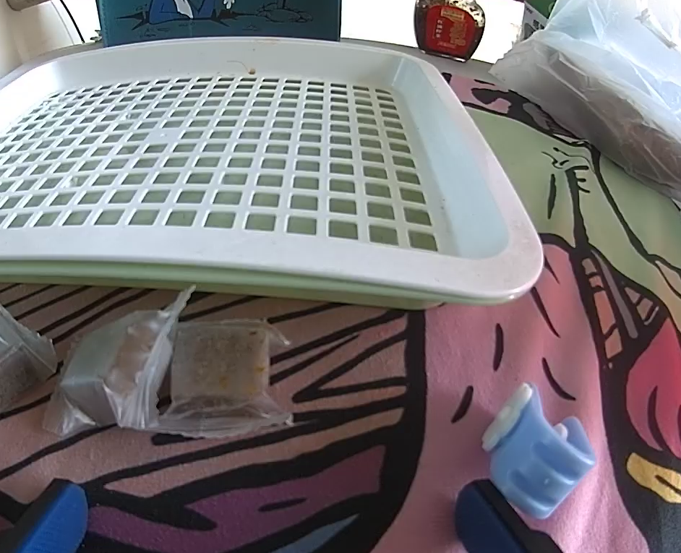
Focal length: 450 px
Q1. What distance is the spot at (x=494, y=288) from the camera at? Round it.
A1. 12 cm

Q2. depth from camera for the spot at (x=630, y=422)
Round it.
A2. 13 cm

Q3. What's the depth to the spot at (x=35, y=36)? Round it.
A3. 46 cm

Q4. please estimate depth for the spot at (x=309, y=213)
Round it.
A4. 17 cm

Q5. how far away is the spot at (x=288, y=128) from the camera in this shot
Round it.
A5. 23 cm

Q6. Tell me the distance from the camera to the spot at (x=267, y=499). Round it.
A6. 10 cm

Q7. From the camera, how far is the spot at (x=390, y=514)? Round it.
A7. 10 cm

